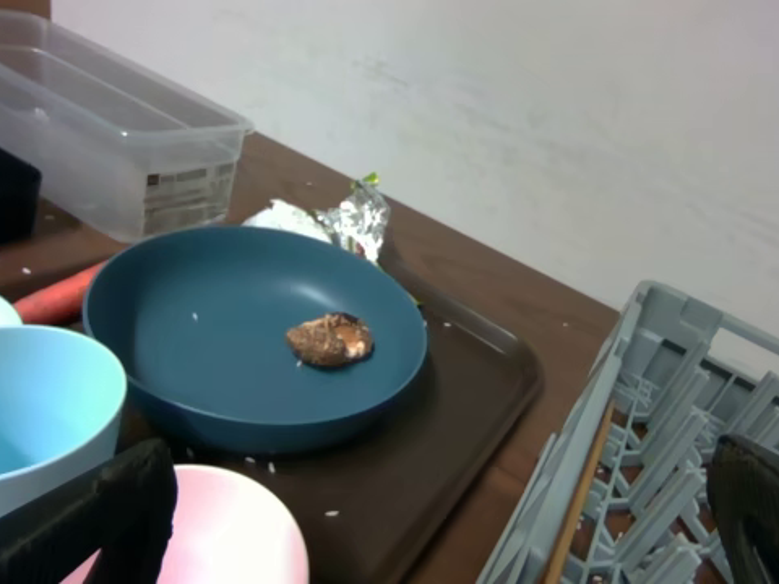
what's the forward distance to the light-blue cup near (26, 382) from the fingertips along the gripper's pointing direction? About 10.5 cm, forward only.
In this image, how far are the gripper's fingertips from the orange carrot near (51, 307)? Looks like 32.2 cm.
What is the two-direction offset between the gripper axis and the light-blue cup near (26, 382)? It's 17.0 cm to the left and 5.2 cm down in the gripper's frame.
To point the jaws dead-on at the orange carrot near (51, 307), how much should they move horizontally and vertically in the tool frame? To line the gripper up with the orange carrot near (51, 307) in its own frame, it should move 23.6 cm to the left and 6.9 cm down.
